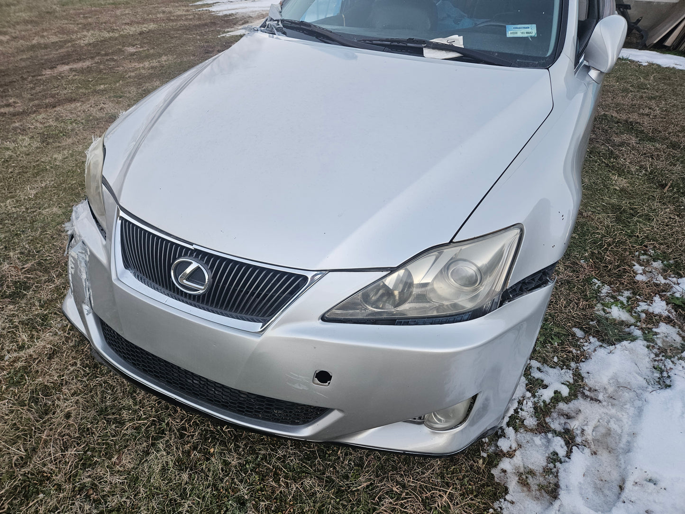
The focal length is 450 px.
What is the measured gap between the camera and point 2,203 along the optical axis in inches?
122

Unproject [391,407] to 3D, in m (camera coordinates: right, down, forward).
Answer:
(0.13, 0.41, 1.21)

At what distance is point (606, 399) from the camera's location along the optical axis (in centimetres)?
177

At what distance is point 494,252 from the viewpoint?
1.23 metres

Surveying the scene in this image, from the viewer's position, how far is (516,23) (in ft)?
6.61

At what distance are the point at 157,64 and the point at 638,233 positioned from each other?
600 centimetres

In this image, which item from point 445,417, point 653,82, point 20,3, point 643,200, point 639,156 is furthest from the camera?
point 20,3

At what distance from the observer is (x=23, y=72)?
19.9 ft

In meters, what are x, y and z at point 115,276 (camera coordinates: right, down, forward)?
(-0.69, 0.06, 1.36)

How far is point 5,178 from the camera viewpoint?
134 inches

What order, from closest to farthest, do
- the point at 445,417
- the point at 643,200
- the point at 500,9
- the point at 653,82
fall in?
the point at 445,417 < the point at 500,9 < the point at 643,200 < the point at 653,82

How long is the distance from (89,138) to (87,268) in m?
3.20

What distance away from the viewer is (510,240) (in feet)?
4.08

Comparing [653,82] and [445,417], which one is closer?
[445,417]

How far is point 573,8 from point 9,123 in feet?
16.3

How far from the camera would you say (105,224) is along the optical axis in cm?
151

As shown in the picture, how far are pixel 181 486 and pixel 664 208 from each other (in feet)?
10.6

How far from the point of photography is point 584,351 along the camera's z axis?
1.99m

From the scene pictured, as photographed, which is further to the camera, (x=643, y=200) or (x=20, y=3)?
(x=20, y=3)

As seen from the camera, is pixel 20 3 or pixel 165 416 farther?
pixel 20 3

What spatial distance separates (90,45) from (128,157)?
7440mm

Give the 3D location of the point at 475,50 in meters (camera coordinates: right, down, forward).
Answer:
(0.57, -0.88, 1.90)

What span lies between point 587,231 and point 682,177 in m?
1.24
